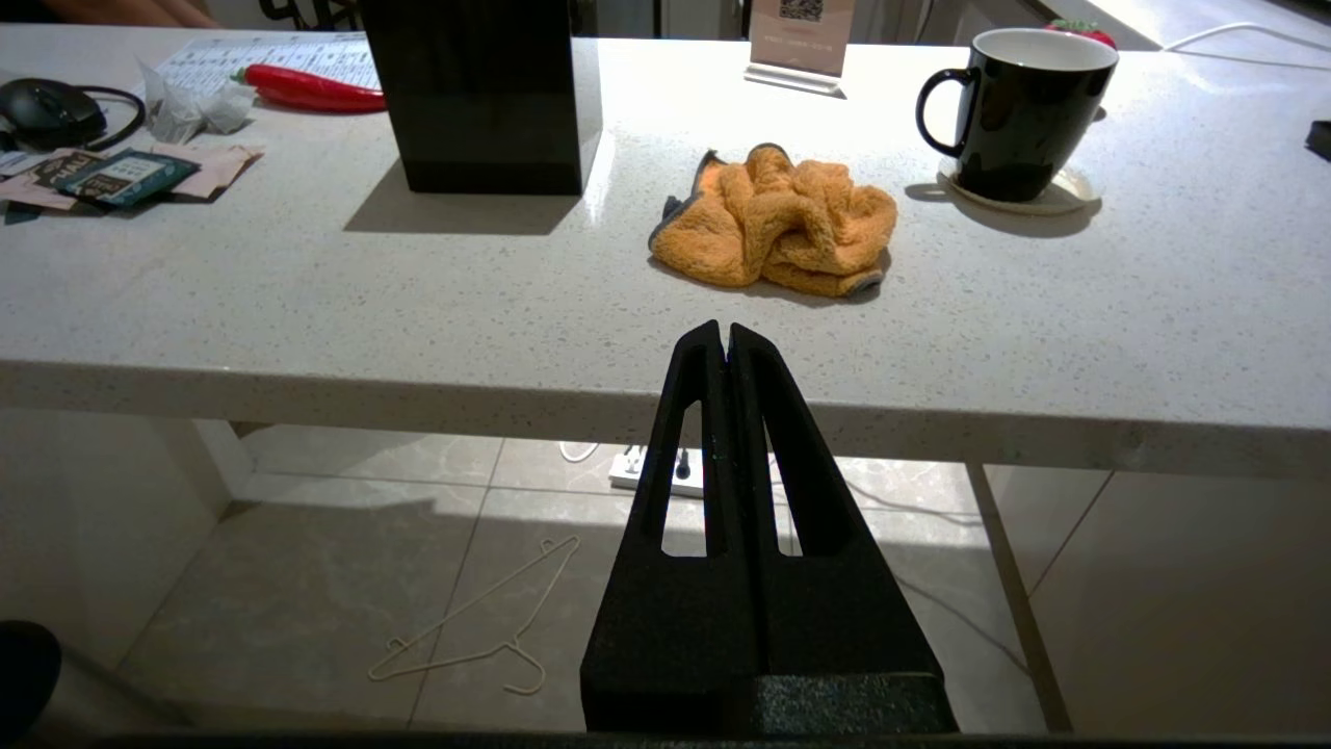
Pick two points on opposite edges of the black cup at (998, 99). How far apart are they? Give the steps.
Physical size ≈ 10.6 cm
Edge pixels: (942, 71), (1080, 140)
Size in pixels = √((1080 - 942)² + (140 - 71)²) = 154 px
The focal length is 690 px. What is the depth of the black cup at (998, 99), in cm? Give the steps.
Depth = focal length × physical size / size in pixels = 690 × 10.6 / 154 = 47.5 cm
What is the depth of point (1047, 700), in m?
1.06
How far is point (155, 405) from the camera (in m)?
0.38
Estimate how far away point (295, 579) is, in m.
1.24
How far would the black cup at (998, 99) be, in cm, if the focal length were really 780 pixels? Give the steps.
Depth = focal length × physical size / size in pixels = 780 × 10.6 / 154 = 53.7 cm
